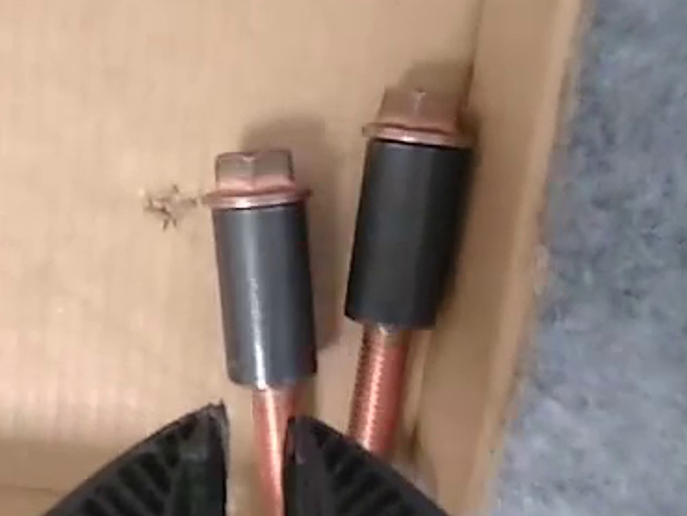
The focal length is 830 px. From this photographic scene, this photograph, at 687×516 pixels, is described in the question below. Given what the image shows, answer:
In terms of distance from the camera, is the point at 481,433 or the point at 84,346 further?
the point at 84,346

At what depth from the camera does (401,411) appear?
17.2 cm

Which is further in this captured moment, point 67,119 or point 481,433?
point 67,119

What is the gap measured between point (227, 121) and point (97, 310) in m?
0.047

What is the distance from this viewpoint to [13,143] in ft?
0.550

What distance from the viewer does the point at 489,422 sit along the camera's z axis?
14.5 cm

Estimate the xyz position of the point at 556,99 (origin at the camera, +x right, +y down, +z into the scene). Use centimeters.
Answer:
(3.5, -2.6, 14.2)

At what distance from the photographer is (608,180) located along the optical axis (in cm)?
17.2

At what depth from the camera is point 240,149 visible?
17.0 cm

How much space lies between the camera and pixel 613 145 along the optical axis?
17.2 cm

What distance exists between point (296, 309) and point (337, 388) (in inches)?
1.01

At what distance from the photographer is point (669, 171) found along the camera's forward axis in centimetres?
17.3

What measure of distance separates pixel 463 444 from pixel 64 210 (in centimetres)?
9.2

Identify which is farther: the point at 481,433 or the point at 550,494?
the point at 550,494

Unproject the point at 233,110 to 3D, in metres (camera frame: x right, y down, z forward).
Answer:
(-0.022, -0.030, 0.169)

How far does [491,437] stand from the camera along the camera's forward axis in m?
0.146

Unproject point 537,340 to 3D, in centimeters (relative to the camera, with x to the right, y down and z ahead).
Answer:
(4.0, 1.7, 17.2)

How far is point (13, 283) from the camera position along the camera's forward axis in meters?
0.170

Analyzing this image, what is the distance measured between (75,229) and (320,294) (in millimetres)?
52

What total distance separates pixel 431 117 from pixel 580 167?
0.034 m
